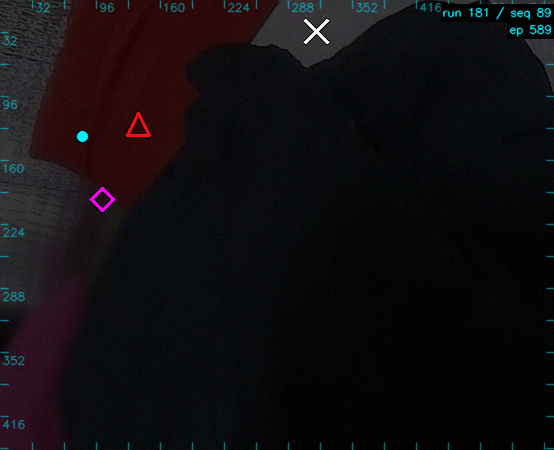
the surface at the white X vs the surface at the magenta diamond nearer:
the surface at the white X
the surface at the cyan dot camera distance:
0.78 metres
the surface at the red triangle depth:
0.70 metres
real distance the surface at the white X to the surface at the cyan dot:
0.53 metres
